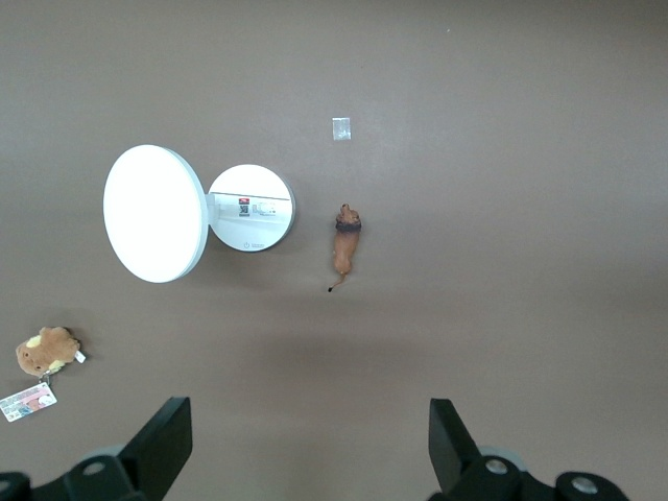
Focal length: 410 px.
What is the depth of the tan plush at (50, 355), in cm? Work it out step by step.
Actual span ≈ 5.7 cm
Opposite edges: (36, 336), (60, 368)
Span in the image = √((60 - 36)² + (368 - 336)²) = 40 px
Depth = focal length × actual span / span in the image = 410 × 5.7 / 40 = 58.4 cm
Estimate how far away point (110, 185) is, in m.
0.360
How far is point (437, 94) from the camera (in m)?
0.554
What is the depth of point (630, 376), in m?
0.598
